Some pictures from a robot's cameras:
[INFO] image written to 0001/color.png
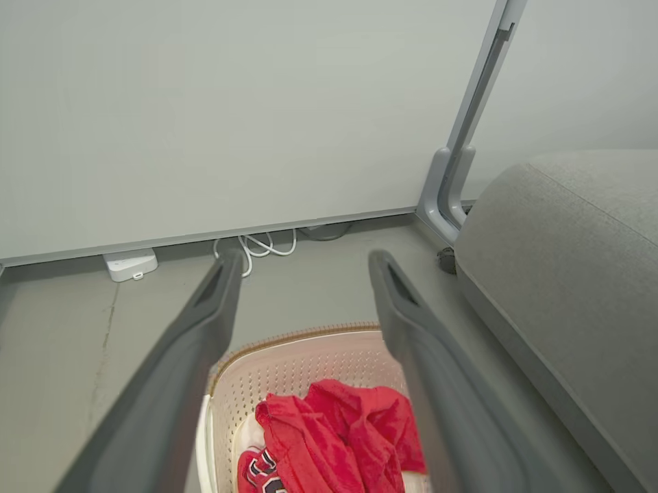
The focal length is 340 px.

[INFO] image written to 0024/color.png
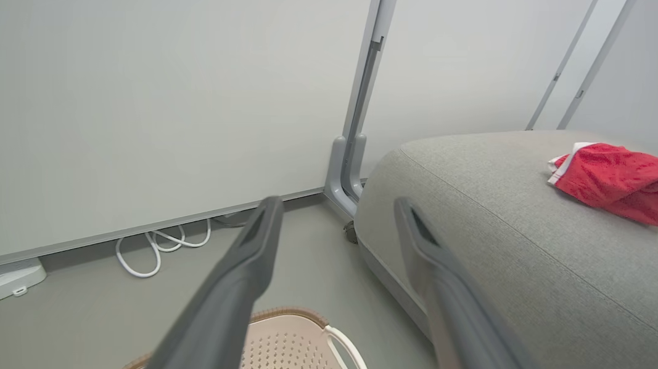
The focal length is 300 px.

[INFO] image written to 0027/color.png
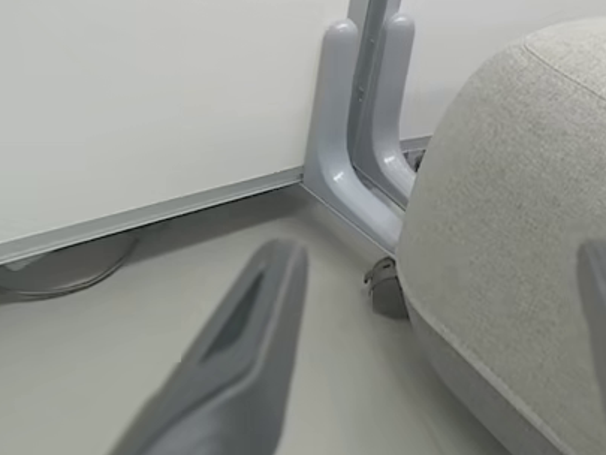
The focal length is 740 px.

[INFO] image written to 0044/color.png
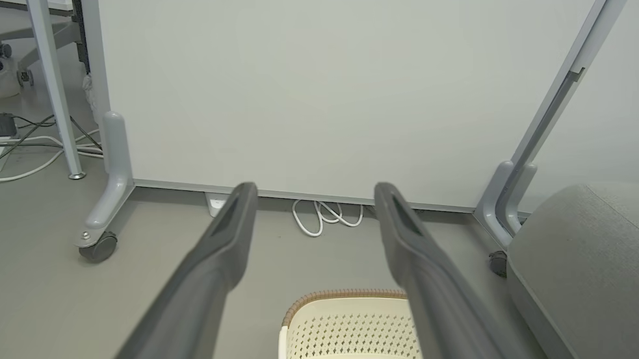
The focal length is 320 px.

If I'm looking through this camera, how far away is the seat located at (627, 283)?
43.5 cm

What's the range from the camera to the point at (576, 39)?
65.5 cm

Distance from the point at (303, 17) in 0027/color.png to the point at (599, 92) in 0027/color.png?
33.2 cm

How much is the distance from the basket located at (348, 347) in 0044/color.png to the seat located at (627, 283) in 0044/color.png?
43.4 cm

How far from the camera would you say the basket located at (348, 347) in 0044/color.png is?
54.5 cm

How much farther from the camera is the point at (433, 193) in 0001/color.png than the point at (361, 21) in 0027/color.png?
14.1 cm

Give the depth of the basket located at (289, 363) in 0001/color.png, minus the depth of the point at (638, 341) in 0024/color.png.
18.6 cm

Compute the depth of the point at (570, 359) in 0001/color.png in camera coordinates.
45.9 cm

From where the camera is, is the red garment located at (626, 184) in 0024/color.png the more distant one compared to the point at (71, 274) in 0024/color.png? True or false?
False

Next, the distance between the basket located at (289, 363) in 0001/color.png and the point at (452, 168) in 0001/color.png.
63.6 cm

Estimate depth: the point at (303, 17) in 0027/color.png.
68.1 cm

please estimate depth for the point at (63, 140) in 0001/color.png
49.3 cm

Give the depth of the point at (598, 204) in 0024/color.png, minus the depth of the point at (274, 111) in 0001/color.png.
-17.6 cm

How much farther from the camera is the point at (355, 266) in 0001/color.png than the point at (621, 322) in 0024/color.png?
49.9 cm

